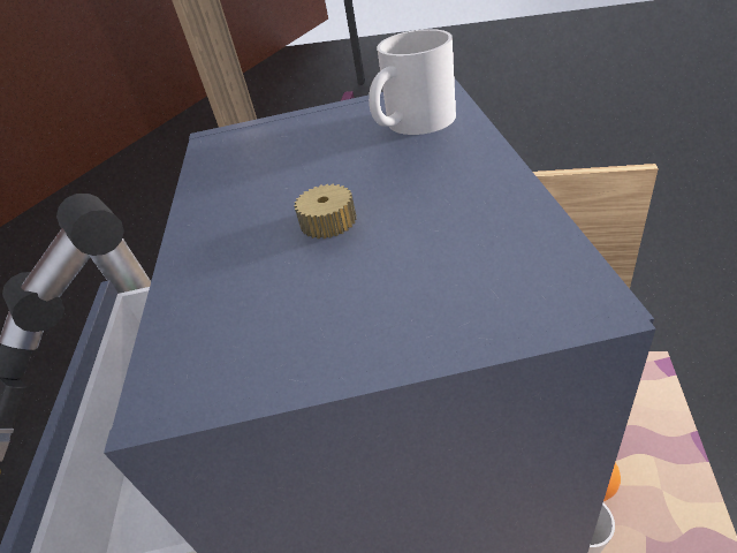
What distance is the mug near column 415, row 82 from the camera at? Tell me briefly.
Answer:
46.9 centimeters or so.
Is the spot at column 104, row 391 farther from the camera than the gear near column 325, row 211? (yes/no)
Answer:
Yes
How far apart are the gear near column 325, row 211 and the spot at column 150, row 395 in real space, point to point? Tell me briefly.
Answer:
My estimate is 17.4 centimeters.
